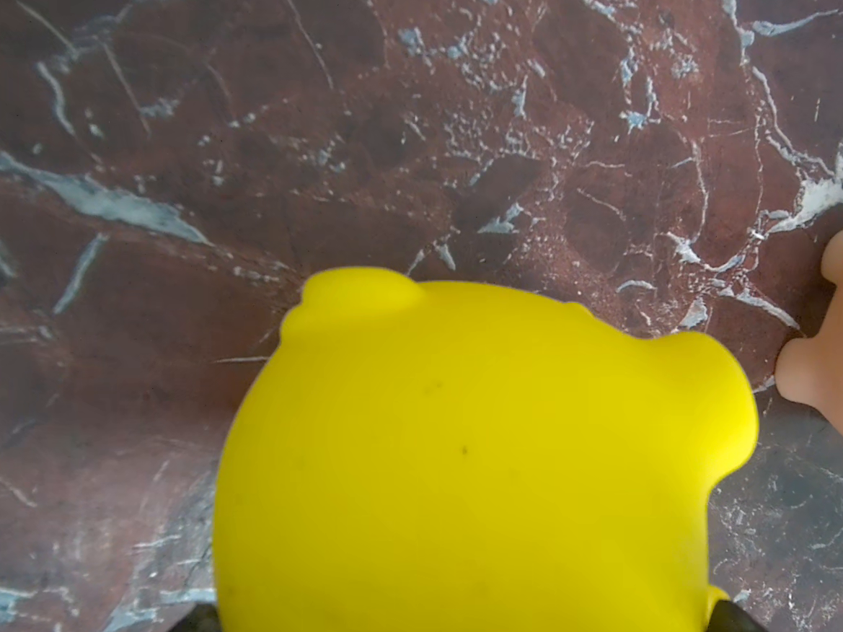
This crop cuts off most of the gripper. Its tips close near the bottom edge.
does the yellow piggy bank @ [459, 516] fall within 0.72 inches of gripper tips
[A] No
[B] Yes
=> [A] No
